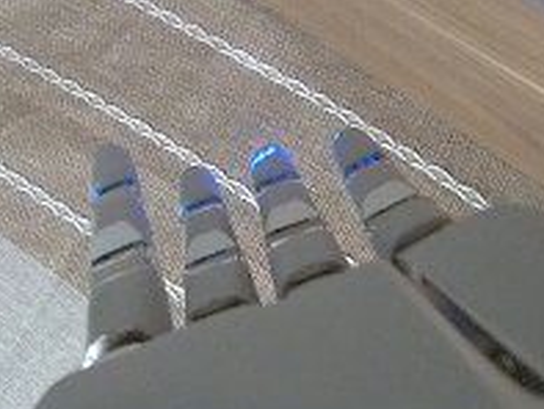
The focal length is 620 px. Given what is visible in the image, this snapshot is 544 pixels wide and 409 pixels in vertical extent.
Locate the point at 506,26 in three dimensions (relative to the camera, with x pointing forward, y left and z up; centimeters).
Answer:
(35.8, -12.8, 9.3)

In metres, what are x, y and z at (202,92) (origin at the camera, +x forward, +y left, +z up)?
(0.596, 0.070, 0.101)

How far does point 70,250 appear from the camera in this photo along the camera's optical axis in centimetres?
58.6

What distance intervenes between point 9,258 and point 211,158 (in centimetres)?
22.0

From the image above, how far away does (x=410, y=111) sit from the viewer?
567mm

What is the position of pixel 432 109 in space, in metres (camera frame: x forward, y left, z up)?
(0.546, -0.133, 0.077)

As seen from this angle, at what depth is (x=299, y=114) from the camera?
22.94 inches

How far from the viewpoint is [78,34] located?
62.2 cm

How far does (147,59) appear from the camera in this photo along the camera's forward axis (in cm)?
60.8

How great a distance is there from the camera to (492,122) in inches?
19.25

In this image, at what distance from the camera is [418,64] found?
0.483 meters

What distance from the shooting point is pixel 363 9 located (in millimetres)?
460

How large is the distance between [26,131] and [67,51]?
0.290ft

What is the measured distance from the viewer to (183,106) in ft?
1.956
